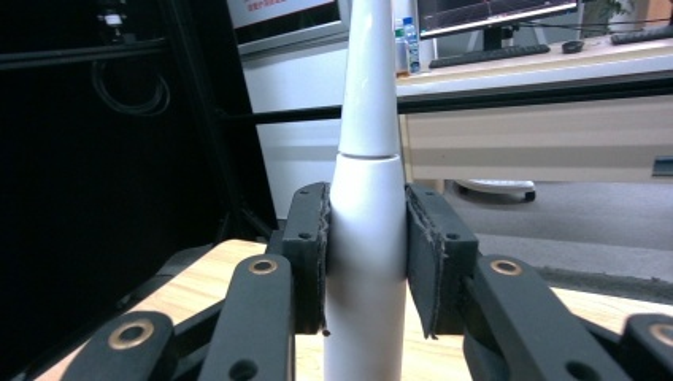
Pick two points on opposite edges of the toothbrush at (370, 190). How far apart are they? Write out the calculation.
Physical span ≈ 2.0 cm
Edge pixels: (331, 189), (404, 191)
Apparent span = √((404 − 331)² + (191 − 189)²) = 73 px
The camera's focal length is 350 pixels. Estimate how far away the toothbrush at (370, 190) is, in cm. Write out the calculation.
Distance from the camera = focal length × physical span ÷ apparent span = 350 × 2.0 ÷ 73 = 9.6 cm
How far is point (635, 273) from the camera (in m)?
1.132
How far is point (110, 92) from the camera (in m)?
1.095
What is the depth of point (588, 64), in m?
0.902
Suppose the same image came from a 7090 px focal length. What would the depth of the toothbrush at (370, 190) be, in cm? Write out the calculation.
Distance from the camera = focal length × physical span ÷ apparent span = 7090 × 2.0 ÷ 73 = 194.2 cm
